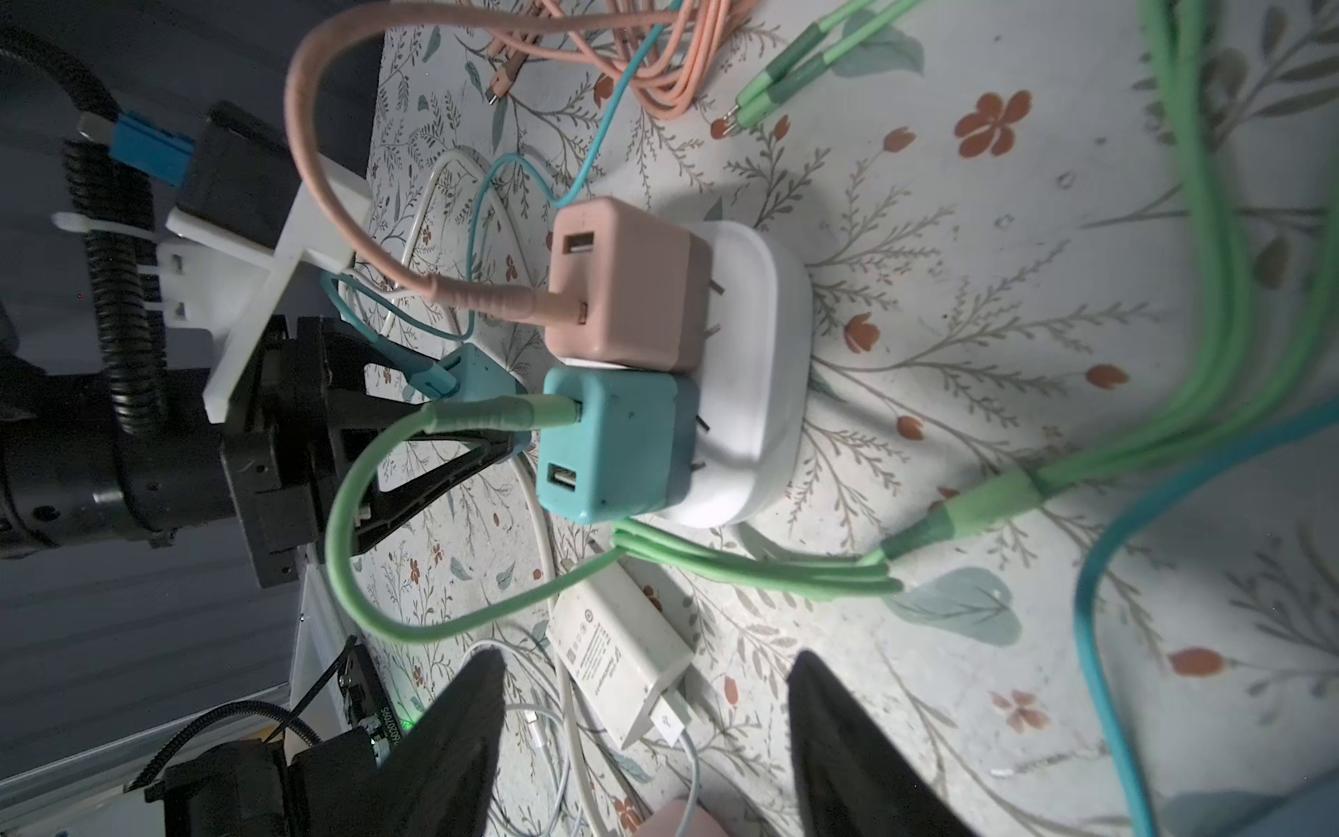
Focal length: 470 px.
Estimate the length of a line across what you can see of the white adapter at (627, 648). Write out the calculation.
True size ≈ 4.8 cm
Edge pixels: (576, 681), (668, 623)
Size in pixels = √((668 - 576)² + (681 - 623)²) = 109 px
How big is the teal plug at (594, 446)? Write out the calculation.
True size ≈ 5.0 cm
Edge pixels: (539, 442), (692, 454)
Size in pixels = √((692 - 539)² + (454 - 442)²) = 153 px
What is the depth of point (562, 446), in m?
0.132
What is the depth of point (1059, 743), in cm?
11.9
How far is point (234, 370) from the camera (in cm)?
16.1
